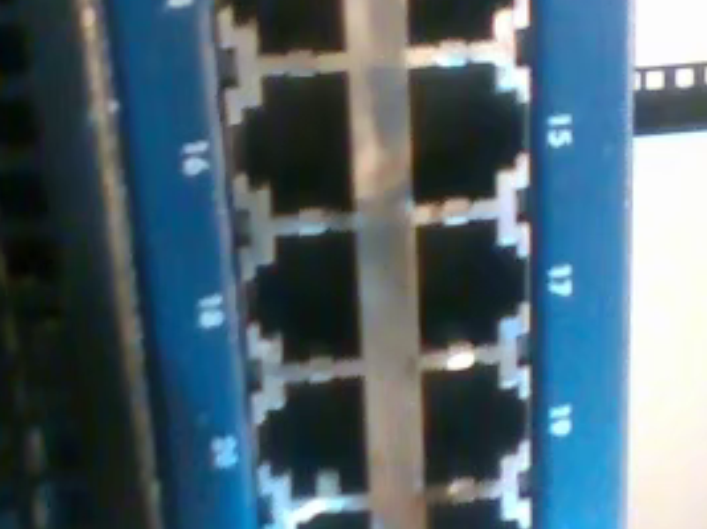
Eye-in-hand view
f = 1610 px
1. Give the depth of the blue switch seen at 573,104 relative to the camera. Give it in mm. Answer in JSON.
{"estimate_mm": 137}
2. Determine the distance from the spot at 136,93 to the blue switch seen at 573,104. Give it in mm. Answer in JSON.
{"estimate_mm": 37}
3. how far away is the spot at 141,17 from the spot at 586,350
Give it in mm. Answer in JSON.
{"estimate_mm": 50}
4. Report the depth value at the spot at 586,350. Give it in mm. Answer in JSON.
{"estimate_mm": 146}
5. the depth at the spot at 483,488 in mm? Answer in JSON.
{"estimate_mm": 151}
